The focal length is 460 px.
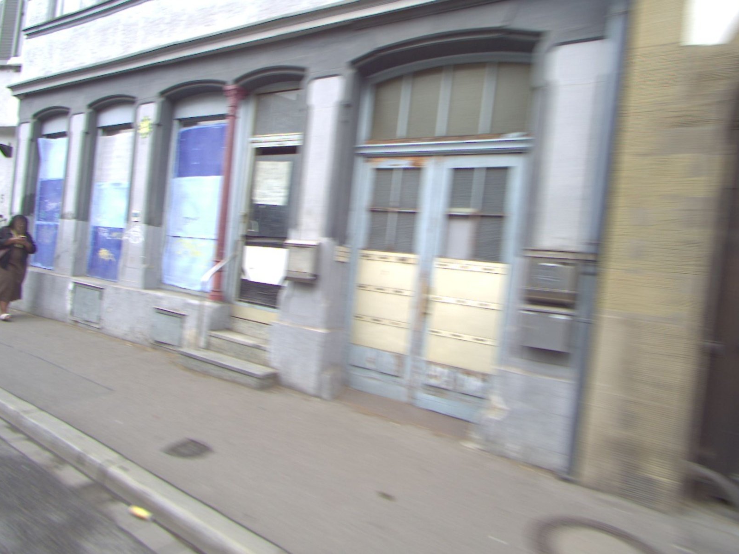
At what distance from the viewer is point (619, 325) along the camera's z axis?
3131 millimetres

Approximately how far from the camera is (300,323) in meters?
4.80

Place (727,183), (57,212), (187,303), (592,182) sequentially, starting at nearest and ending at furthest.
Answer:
(727,183) → (592,182) → (187,303) → (57,212)

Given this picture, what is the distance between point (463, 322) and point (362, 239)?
54.6 inches

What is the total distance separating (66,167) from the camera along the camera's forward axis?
7595mm

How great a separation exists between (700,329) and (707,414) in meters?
0.59

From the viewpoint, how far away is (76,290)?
7.11 m

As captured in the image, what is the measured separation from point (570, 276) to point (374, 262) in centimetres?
199

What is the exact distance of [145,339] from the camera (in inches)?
240

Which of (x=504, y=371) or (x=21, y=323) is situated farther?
(x=21, y=323)

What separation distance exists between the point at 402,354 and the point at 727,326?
2.60 m

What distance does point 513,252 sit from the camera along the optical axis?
3987 millimetres

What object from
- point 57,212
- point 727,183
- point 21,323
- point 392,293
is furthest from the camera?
point 57,212

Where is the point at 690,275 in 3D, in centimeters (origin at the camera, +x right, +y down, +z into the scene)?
(208, -1, 292)

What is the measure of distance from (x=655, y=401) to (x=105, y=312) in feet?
22.4

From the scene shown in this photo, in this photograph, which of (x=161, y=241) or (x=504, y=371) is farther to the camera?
(x=161, y=241)

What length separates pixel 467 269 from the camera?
13.8 ft

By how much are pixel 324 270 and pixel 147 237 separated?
3.14m

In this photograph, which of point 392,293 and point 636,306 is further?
point 392,293

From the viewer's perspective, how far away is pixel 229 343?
5254 millimetres

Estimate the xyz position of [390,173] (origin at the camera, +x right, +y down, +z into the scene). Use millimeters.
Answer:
(226, -1039, 4799)

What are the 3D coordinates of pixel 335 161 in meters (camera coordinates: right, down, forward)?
(-0.35, -1.13, 4.69)

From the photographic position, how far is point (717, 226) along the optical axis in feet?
9.47
